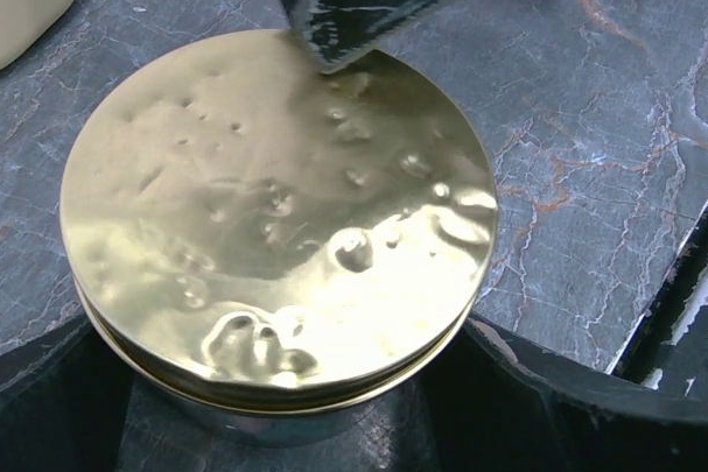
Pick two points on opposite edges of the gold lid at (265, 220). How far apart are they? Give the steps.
Physical size ≈ 7.7 cm
Opposite edges: (64, 177), (485, 267)
Size in pixels = √((485 - 64)² + (267 - 177)²) = 431 px
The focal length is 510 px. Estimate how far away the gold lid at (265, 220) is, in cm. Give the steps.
Depth = focal length × physical size / size in pixels = 510 × 7.7 / 431 = 9.1 cm
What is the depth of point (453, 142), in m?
0.098
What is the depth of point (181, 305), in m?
0.081
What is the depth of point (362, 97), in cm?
10.3
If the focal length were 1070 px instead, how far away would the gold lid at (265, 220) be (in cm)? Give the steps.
Depth = focal length × physical size / size in pixels = 1070 × 7.7 / 431 = 19.1 cm
